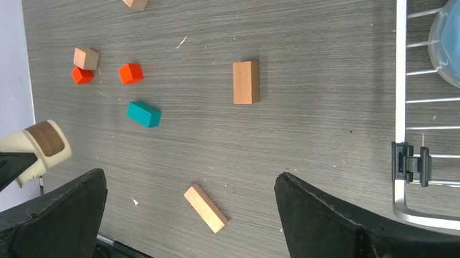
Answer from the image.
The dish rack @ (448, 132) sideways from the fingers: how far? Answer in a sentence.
The left-right offset of the dish rack @ (448, 132) with respect to the end effector is 24.1 cm right.

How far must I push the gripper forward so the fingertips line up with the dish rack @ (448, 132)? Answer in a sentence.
To be level with the dish rack @ (448, 132), the gripper must still advance 9.7 cm.

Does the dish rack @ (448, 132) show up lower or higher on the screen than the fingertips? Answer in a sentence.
In the camera image, the dish rack @ (448, 132) appears higher than the fingertips.

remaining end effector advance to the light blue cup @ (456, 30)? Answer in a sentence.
The along-axis distance from the fingertips to the light blue cup @ (456, 30) works out to 7.0 cm.

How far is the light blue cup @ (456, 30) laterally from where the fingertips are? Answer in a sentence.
In the left-right direction, the light blue cup @ (456, 30) is displaced from the claw by 15.0 cm right.

